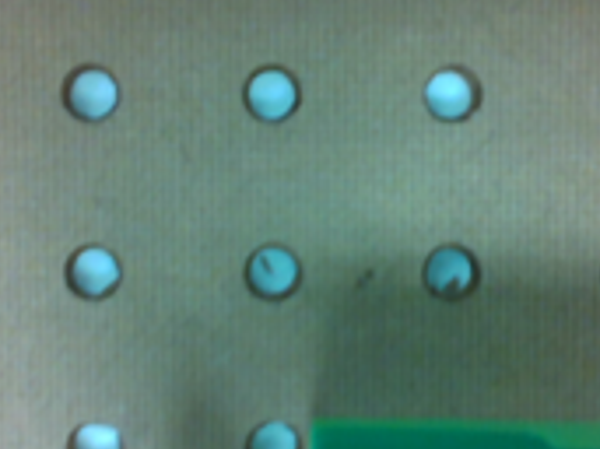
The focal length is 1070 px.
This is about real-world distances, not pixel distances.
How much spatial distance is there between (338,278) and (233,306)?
1.5cm

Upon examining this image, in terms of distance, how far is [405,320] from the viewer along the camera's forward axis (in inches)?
5.98

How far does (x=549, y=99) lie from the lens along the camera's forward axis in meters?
0.151

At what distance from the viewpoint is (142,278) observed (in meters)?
0.152

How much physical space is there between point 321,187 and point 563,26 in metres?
0.041

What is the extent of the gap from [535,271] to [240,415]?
0.046 meters

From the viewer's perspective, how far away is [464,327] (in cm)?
15.2

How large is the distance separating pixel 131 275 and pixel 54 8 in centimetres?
3.8

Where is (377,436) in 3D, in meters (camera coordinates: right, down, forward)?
(0.010, 0.028, 0.140)

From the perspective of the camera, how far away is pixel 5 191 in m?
0.152

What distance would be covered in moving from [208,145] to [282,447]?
44 millimetres

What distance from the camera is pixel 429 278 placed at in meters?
0.155

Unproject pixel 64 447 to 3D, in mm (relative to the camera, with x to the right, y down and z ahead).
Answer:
(-33, 32, 152)

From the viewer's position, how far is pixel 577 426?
149 millimetres

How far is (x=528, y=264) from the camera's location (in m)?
0.152

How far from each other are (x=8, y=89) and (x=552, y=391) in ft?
0.287

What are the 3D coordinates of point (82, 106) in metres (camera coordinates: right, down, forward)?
(-0.031, -0.017, 0.153)

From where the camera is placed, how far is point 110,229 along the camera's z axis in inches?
5.97
